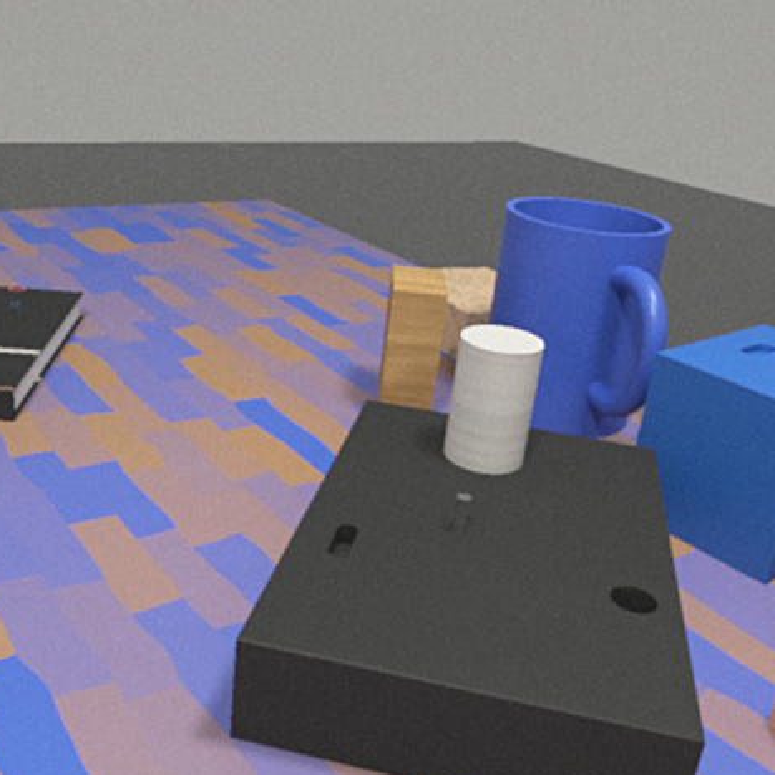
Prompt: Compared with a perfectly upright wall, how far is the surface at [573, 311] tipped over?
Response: Approx. 0°.

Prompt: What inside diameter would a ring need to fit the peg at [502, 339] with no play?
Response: Approx. 0.027 m.

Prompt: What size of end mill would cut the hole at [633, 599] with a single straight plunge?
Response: Approx. 0.012 m.

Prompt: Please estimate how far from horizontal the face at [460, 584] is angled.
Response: Approx. 0°.

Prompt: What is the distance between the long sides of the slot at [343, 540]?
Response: Approx. 0.006 m.

